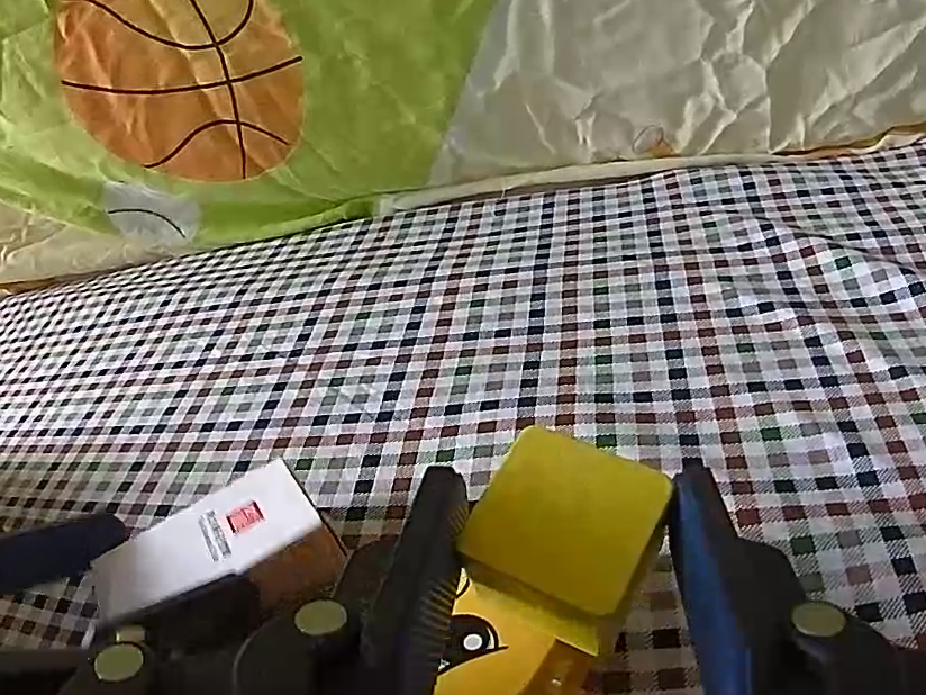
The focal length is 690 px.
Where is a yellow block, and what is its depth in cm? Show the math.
Location: (564, 530)
Edge pixels: (479, 498), (645, 572)
Apparent size = √((645 − 479)² + (572 − 498)²) = 182 px
True size ≈ 2.9 cm
Depth = focal length × true size ÷ apparent size = 690 × 2.9 ÷ 182 = 11.0 cm
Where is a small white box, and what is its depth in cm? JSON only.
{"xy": [259, 515], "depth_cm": 17.8}
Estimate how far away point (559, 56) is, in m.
0.348
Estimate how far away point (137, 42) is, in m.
0.307
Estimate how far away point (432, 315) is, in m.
0.307
